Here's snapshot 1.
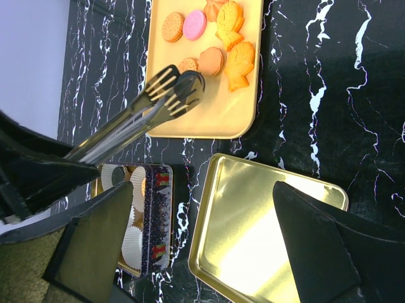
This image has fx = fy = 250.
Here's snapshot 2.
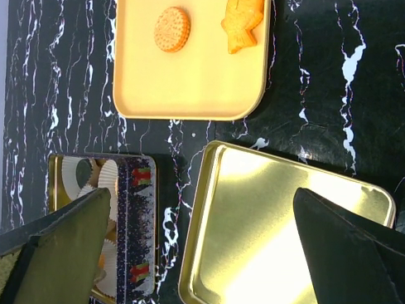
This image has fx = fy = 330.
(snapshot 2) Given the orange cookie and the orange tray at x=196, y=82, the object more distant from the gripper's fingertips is the orange cookie.
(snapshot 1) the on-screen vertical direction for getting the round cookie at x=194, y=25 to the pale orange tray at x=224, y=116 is down
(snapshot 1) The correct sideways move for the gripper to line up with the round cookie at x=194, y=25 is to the left.
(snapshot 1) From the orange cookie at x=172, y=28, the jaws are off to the right as seen in the photo.
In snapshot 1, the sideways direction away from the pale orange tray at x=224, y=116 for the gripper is left.
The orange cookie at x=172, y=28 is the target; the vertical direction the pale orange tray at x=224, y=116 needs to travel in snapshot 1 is up.
